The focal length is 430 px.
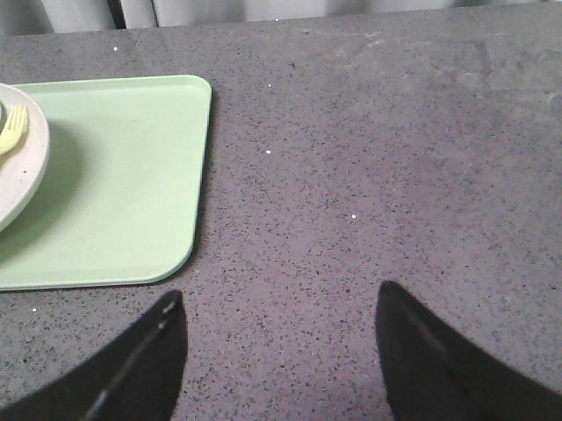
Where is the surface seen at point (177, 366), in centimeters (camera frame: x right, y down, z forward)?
(-2.3, 3.9, 10.1)

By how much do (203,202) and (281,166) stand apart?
3.21 inches

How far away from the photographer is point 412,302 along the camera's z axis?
0.328 feet

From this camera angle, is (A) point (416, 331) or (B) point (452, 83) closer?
(A) point (416, 331)

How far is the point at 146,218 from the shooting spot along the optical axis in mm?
374

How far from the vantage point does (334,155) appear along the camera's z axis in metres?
0.41

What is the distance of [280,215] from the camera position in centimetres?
37.1

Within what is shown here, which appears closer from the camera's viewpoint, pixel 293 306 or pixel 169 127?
pixel 293 306

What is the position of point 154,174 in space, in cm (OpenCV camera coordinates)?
(-11.6, -2.4, 40.8)

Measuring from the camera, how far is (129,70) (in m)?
0.53

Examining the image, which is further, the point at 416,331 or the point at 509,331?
the point at 509,331

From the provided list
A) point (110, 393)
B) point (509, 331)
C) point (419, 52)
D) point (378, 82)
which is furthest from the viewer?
point (419, 52)

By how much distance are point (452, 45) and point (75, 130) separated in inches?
17.45

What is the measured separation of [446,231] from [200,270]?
200 millimetres

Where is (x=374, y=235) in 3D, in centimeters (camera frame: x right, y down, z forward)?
(7.8, 2.9, 35.3)

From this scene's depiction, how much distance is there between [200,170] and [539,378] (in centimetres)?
30.0

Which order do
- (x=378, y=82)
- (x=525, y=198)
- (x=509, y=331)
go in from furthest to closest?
(x=378, y=82) > (x=525, y=198) > (x=509, y=331)

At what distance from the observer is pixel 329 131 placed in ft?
1.44

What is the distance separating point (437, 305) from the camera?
1.022 ft

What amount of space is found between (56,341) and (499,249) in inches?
13.22

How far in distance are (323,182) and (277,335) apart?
5.85 inches

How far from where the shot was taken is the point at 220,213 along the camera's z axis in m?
0.38

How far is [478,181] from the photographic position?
38.5 centimetres
